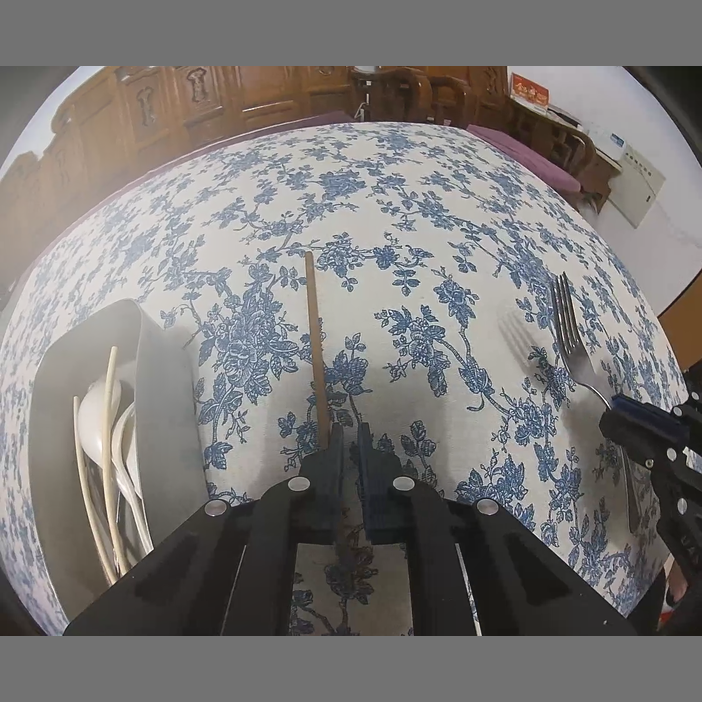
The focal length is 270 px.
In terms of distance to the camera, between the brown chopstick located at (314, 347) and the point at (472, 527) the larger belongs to the brown chopstick located at (314, 347).
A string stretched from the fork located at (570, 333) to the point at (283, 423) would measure 6.0 in.
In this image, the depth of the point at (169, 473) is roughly 3.5 in.
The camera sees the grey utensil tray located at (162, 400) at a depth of 4.0 in.
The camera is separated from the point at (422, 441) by 5.1 in.
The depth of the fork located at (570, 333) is 3.9 in.
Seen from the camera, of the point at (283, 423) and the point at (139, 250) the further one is the point at (139, 250).
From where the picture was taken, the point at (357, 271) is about 6.9 in away.
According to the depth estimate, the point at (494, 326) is 6.2 in from the camera.
